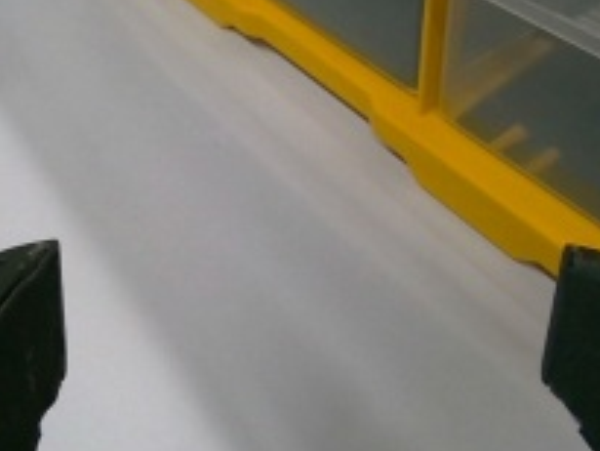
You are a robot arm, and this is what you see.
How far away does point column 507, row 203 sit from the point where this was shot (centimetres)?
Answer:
21.7 centimetres
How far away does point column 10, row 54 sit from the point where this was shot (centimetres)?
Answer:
33.3 centimetres
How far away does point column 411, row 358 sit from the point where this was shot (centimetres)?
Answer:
21.1 centimetres
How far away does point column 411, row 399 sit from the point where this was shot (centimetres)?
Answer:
20.3 centimetres
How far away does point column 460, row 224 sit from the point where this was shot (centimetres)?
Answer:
24.1 centimetres
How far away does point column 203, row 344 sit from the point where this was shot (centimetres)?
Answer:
22.0 centimetres
